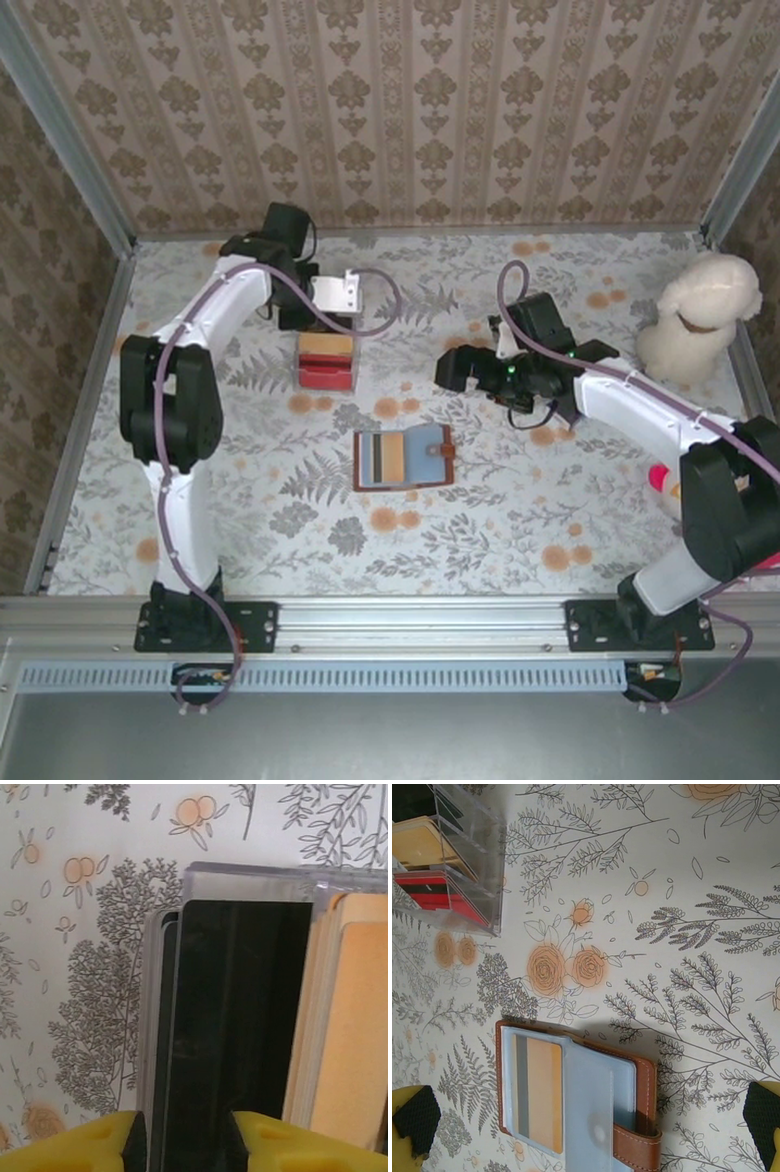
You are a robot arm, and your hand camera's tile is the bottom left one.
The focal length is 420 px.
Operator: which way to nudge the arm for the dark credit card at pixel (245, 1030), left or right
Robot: Right.
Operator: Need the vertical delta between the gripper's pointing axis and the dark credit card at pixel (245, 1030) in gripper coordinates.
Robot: 0.9 centimetres up.
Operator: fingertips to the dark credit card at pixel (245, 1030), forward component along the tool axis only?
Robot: 2.7 centimetres.
